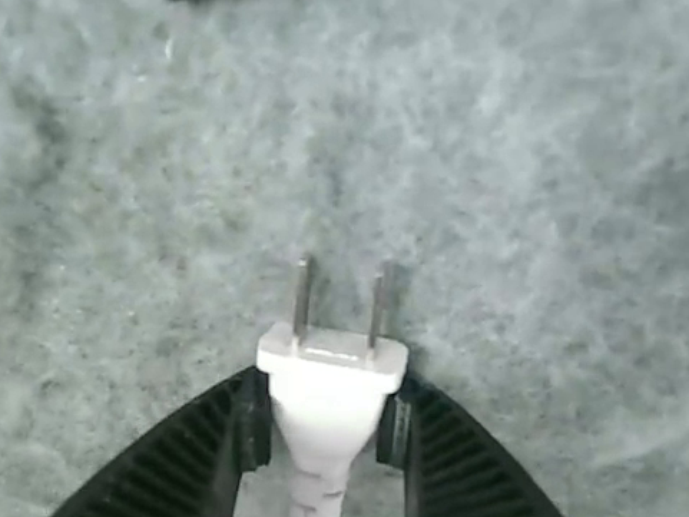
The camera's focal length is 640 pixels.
> Depth of the grey carpet @ (598, 198) from the viewer? Answer in centimeters.
10.8 cm, roughly.
> Depth of the point at (119, 338) from the viewer? Answer in centimeters.
12.1 cm.
> Judging by depth only, is the point at (55, 93) nearer to the viewer than the point at (590, 484)? True or false?
True
> How far off is the point at (277, 516) from whoever took this picture? Answer in centimeters.
It's 14.0 cm away.
> Find the distance between the grey carpet @ (598, 198) and the point at (355, 93). Answer in centimeters.
I'd say 4.3 cm.
> What's the range from the camera to the point at (355, 93)? Answer in centimeters.
Close to 10.2 cm.
> Work out how far the point at (146, 234) is from the camera's viewpoint. Answer in centimeters.
Close to 11.2 cm.
